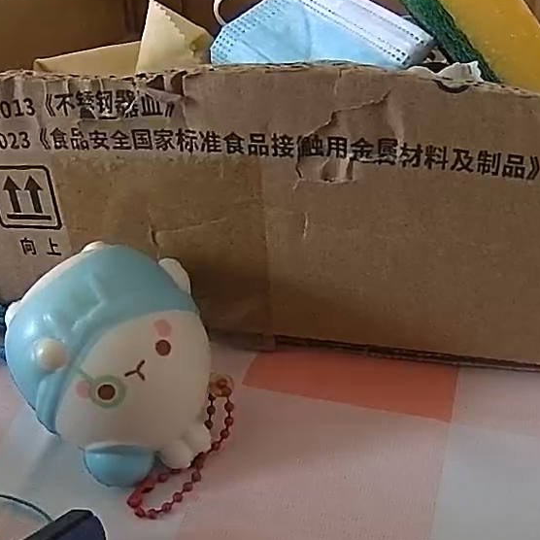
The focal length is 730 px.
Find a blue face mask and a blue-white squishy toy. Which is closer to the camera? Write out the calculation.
Blue face mask: pixel (314, 26), depth ≈ 25.2 cm
Blue-white squishy toy: pixel (115, 361), depth ≈ 14.6 cm
Comparison: 14.6 < 25.2
Answer: blue-white squishy toy
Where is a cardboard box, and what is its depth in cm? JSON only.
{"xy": [416, 235], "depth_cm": 16.7}
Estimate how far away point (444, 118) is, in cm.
14.6
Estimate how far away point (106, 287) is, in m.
0.15
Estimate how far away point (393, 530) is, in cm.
15.9
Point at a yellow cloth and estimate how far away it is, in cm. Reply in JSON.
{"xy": [163, 41], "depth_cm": 26.4}
